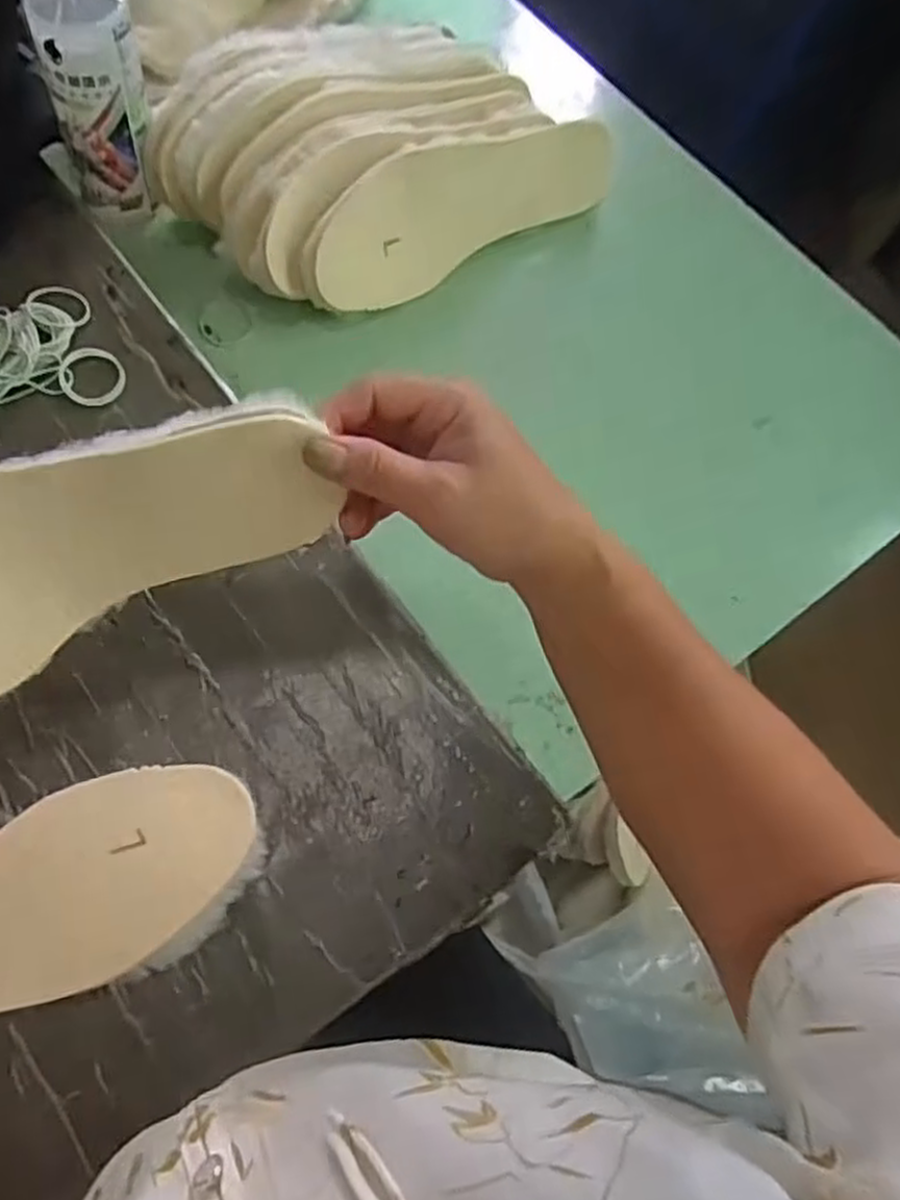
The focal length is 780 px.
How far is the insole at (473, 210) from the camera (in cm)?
59.5
